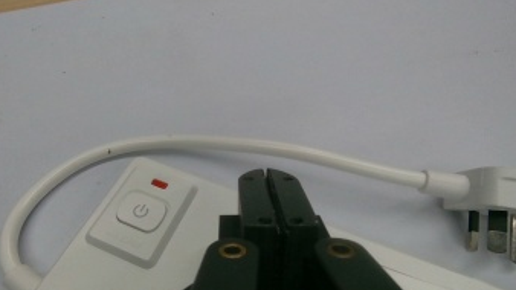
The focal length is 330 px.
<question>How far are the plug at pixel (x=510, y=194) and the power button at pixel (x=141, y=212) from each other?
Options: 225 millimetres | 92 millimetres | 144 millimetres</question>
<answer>144 millimetres</answer>
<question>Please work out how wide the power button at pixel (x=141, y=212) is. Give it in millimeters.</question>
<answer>18 millimetres.</answer>
